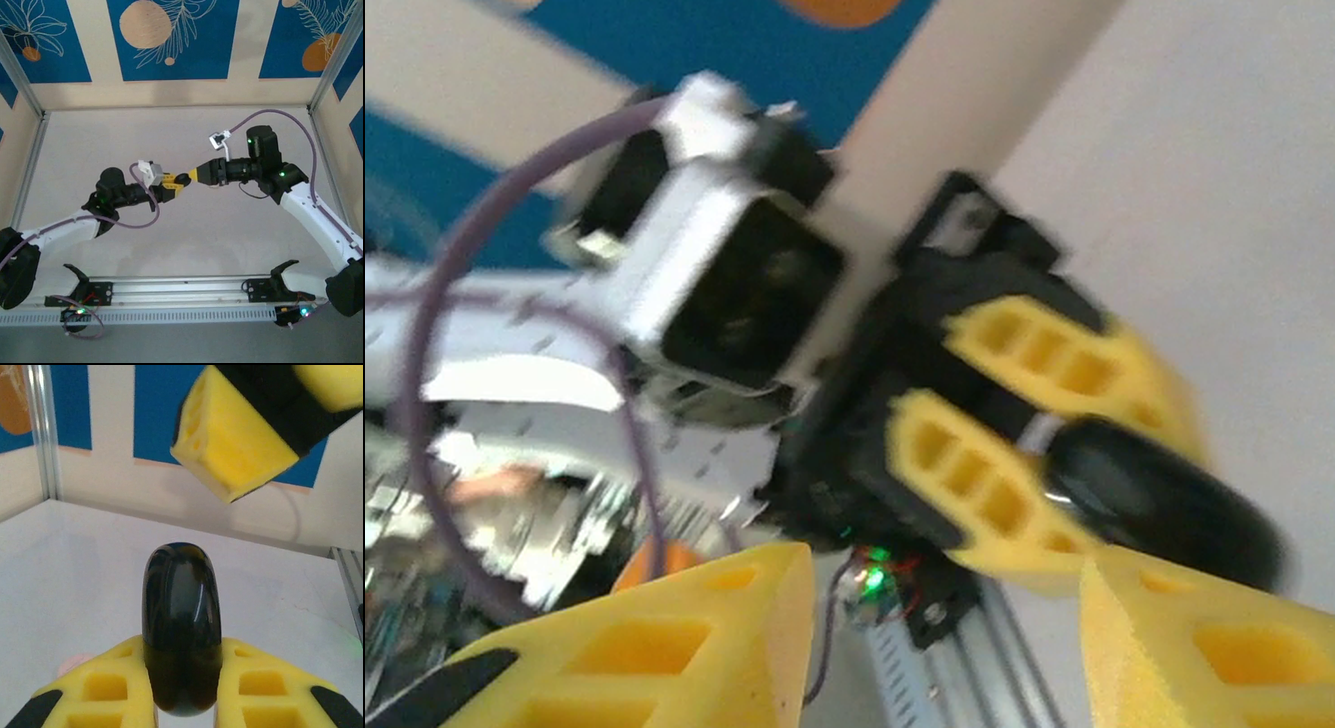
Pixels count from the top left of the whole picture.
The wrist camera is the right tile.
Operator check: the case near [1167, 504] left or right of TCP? right
